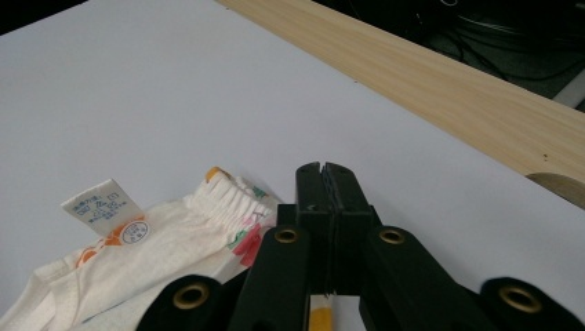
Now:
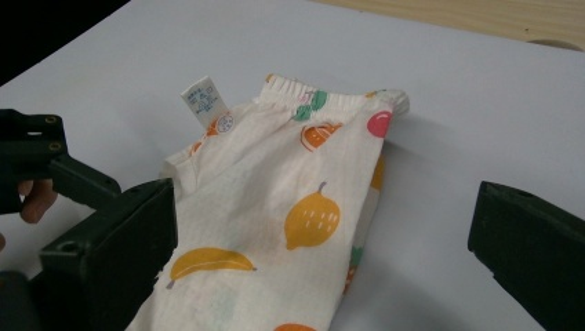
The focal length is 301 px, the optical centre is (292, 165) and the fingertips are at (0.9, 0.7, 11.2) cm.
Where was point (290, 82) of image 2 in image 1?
[236, 191]
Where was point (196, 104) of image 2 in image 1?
[89, 213]
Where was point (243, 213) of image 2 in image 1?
out of view
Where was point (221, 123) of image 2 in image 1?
[129, 231]
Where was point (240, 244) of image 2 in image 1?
out of view
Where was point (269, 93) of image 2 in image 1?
[206, 199]
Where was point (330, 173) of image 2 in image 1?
out of view
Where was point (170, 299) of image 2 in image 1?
out of view
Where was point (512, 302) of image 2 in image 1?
out of view
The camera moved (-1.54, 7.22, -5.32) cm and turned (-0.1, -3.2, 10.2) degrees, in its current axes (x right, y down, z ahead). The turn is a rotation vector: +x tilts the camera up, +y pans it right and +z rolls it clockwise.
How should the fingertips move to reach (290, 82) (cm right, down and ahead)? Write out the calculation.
Same point in image 1: (236, 191)
Lens distortion: small
Corrected for the turn = (236, 191) rotated by (0.1, 3.2, -10.2) degrees = (259, 198)
Parallax in y = 198 - 82 = 116 px
Pixels from centre = 198 - 165 = 33 px
Depth = (focal length * move down - pixels from centre * move ahead) / parallax = (301 * 7.22 - 33 * (-5.32)) / 116 = (2173.22 - (-175.56)) / 116 = 2348.78 / 116 = 20.2 cm
Right of the camera = (x - centre x) * depth / focal length = (290 - 292) * 20.2 / 301 = -0.1 cm
Down from the camera = (y - centre y) * depth / focal length = (82 - 165) * 20.2 / 301 = -5.6 cm
From the fingertips = (right, down, depth) - fingertips = (-0.1, -5.6, 20.2) - (0.9, 0.7, 11.2) = (-1.0, -6.3, 9.0) cm
Would the fingertips close on that exact spot? no
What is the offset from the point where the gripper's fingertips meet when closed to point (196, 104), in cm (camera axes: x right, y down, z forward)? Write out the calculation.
Same point in image 1: (89, 213)
Lens distortion: small
Corrected for the turn = (89, 213) rotated by (0.1, 3.2, -10.2) degrees = (124, 243)
Parallax in y = 243 - 104 = 139 px
Pixels from centre = 243 - 165 = 78 px
Depth = (focal length * move down - pixels from centre * move ahead) / parallax = (301 * 7.22 - 78 * (-5.32)) / 139 = (2173.22 - (-414.96)) / 139 = 2588.18 / 139 = 18.6 cm
Right of the camera = (x - centre x) * depth / focal length = (196 - 292) * 18.6 / 301 = -5.9 cm
Down from the camera = (y - centre y) * depth / focal length = (104 - 165) * 18.6 / 301 = -3.8 cm
From the fingertips = (right, down, depth) - fingertips = (-5.9, -3.8, 18.6) - (0.9, 0.7, 11.2) = (-6.8, -4.5, 7.4) cm
Would the fingertips close on that exact spot? no
